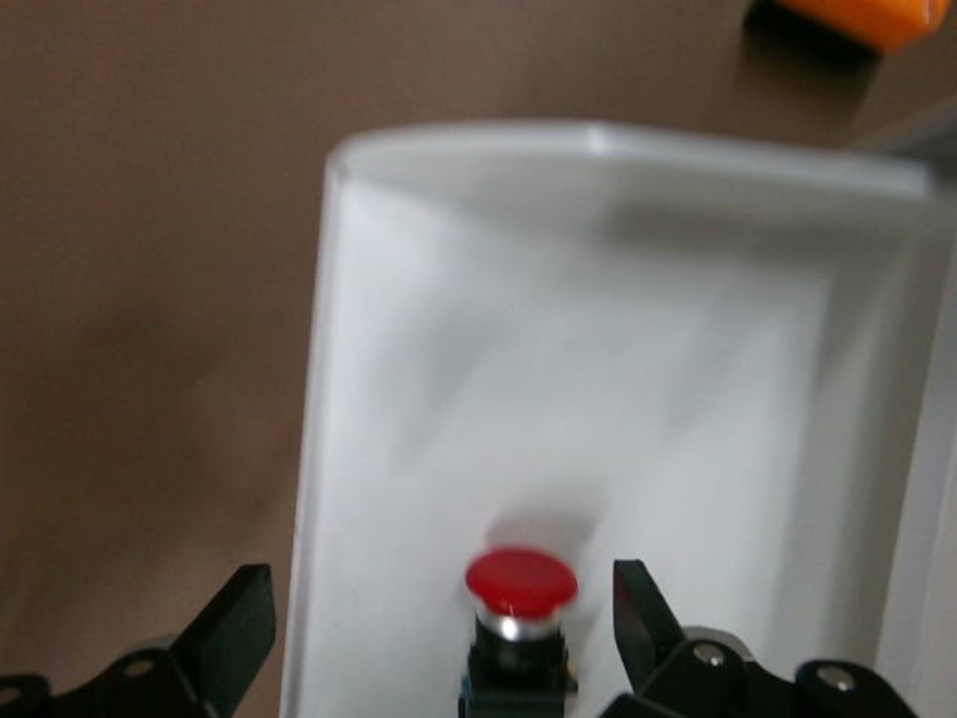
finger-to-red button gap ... 89 millimetres
